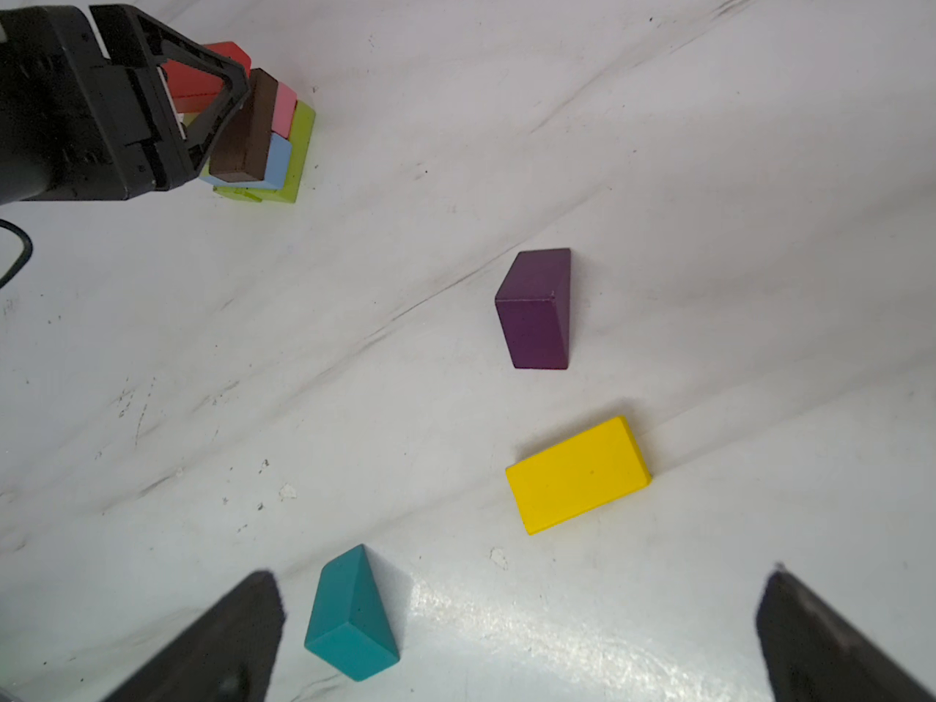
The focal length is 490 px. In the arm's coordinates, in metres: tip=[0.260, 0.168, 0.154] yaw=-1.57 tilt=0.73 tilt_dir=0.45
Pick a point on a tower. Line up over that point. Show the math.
Tower: pixel (278, 161)
Where the gripper would land: (620, 495)
Offset right in the image ≈ -0.200 m
Offset up in the image ≈ 0.177 m
Image right, in the arm's axes = (cos(yaw), sin(yaw)) = (cos(-1.57), sin(-1.57)) = (0.001, -1.000)
Image up, in the arm's axes = (-sin(yaw), cos(yaw)) = (1.000, 0.001)
Move = offset right × image right + offset up × image up = -0.200 × (0.001, -1.000) + 0.177 × (1.000, 0.001) = (0.177, 0.200) m
Target = tip + move = (0.260, 0.168) + (0.177, 0.200) = (0.437, 0.368) m
Length of the move = √(0.177² + 0.200²) = 0.267 m
Lined up already (within 0.02 m)? 0.267 ≥ 0.02, so no
